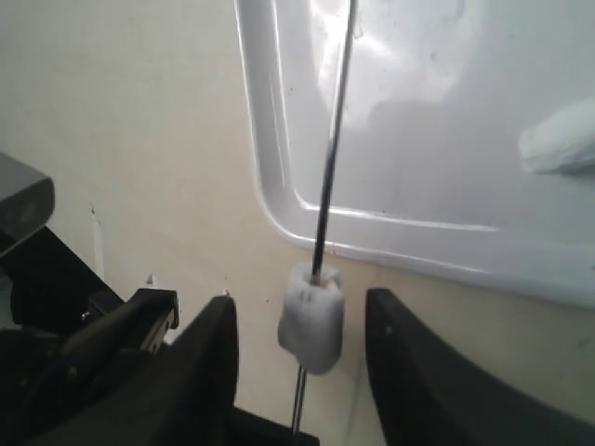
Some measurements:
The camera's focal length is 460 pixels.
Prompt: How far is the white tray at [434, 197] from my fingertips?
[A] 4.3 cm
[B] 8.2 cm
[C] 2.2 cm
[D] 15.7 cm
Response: [B]

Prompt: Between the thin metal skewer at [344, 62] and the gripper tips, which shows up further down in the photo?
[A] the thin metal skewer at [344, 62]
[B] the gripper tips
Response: [B]

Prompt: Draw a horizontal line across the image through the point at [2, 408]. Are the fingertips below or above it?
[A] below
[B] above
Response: [B]

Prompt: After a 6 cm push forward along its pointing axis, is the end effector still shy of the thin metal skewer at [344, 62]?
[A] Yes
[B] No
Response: [A]

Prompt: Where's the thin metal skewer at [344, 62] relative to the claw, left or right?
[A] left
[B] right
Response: [B]

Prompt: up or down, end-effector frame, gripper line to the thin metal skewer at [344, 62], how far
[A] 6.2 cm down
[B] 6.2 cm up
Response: [B]

